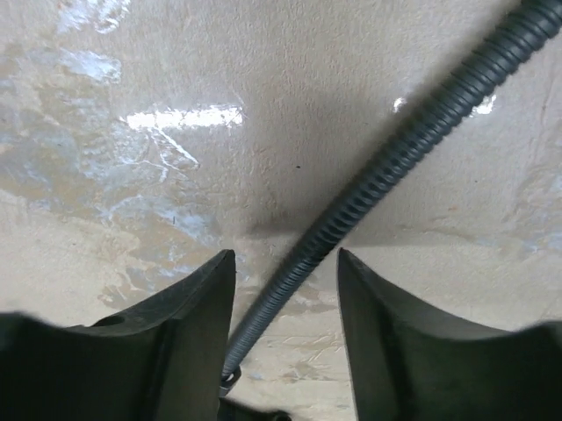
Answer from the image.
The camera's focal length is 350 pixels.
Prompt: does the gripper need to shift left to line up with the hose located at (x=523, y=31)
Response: no

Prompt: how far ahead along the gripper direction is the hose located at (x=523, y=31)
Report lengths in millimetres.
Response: 23mm

